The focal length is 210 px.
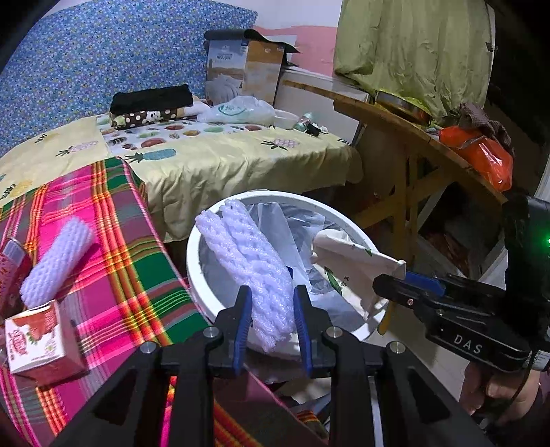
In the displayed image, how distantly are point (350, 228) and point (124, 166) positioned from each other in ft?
1.312

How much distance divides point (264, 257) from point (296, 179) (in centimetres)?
67.9

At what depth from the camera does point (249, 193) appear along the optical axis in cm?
30.2

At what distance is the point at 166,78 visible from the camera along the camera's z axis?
3.032 ft

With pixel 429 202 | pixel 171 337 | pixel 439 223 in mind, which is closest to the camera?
pixel 171 337

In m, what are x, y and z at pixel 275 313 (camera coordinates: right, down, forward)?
(0.002, 0.045, 0.119)

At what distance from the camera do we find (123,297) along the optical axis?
0.489 feet

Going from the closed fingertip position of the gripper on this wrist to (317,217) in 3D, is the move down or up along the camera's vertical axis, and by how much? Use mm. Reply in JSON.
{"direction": "up", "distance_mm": 67}

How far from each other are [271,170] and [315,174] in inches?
9.28

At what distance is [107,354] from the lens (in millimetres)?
108

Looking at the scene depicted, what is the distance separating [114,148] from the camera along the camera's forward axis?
1.715 feet

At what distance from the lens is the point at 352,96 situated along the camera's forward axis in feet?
2.818

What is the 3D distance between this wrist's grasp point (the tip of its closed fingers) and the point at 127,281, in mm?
138

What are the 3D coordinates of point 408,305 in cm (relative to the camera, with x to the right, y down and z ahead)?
(9.8, 4.9, 12.4)

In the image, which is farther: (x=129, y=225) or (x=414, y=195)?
(x=414, y=195)

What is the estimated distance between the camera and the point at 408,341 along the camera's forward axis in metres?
0.691

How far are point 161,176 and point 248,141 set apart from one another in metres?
0.394

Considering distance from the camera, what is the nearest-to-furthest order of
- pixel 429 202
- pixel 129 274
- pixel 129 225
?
pixel 129 274 → pixel 129 225 → pixel 429 202

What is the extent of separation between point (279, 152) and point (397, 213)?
438 mm

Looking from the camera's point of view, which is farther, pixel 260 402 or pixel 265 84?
pixel 265 84

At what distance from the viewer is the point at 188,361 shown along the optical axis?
61 millimetres

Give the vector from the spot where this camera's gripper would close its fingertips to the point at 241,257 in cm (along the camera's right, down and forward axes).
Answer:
(-1.9, -2.2, 0.1)

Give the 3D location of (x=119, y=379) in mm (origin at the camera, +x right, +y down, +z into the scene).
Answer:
(-52, 49, 46)

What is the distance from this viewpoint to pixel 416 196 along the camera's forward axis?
510 mm

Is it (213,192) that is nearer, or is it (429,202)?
(213,192)

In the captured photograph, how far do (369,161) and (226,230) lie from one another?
1.083 meters

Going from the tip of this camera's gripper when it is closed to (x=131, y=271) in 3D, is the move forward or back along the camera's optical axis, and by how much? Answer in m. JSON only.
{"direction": "forward", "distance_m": 0.039}
